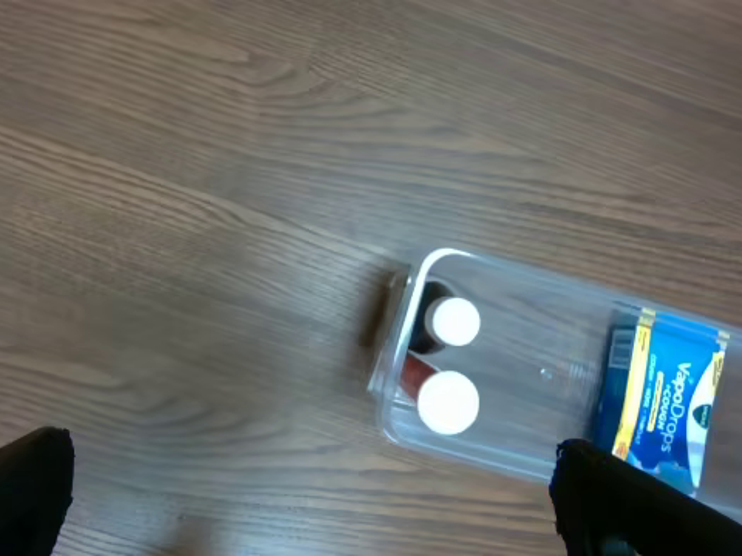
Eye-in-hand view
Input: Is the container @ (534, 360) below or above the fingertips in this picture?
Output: Above
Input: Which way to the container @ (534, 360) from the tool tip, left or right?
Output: Right
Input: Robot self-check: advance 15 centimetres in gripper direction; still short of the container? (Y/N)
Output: Y
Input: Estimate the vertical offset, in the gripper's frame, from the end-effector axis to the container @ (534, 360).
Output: Down 18.0 centimetres
